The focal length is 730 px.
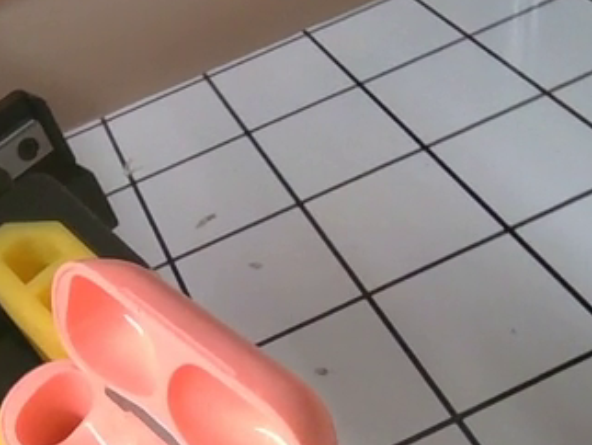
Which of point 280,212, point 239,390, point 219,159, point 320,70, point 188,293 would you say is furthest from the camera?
point 320,70

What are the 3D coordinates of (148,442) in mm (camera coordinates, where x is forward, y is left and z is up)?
(112, 24, -35)

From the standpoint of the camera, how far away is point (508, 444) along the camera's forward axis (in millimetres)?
371

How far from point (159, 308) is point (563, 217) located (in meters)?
0.413

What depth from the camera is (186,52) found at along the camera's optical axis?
28.60 inches

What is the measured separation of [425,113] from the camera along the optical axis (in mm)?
574

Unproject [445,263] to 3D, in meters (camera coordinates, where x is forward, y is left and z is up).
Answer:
(0.464, -0.092, -0.027)

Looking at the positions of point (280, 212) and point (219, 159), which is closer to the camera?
point (280, 212)

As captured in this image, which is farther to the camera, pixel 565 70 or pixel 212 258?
pixel 565 70

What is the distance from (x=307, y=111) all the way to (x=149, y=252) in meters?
0.179

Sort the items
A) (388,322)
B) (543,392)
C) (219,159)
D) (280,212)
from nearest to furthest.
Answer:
(543,392) < (388,322) < (280,212) < (219,159)

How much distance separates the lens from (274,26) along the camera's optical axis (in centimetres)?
75.4

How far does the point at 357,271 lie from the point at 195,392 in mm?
370

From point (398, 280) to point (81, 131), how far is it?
1.087 feet

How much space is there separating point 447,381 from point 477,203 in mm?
141

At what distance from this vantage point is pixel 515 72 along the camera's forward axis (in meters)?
0.591

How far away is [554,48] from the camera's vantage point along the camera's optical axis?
0.603m

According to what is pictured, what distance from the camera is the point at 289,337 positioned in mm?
440

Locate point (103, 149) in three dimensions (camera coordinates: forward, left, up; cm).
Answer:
(61.5, 16.4, 6.2)

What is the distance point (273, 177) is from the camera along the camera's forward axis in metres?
0.551

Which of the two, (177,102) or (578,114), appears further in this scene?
(177,102)

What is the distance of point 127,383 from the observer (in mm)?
114

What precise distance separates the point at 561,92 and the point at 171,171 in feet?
0.966
